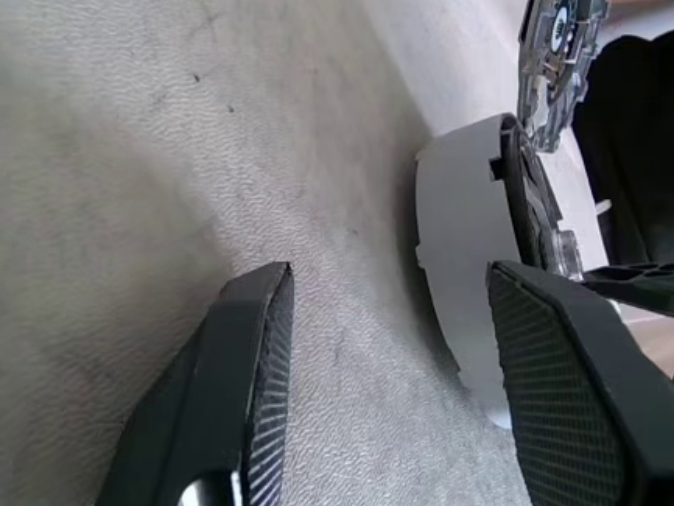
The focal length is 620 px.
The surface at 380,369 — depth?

around 5.5 in

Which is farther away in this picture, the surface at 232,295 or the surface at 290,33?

the surface at 290,33

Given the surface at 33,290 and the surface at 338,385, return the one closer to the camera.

the surface at 33,290

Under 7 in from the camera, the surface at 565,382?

yes

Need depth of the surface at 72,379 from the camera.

around 2.9 in

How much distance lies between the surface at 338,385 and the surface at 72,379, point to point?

around 2.4 in

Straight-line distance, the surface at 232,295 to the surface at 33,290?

around 1.2 in

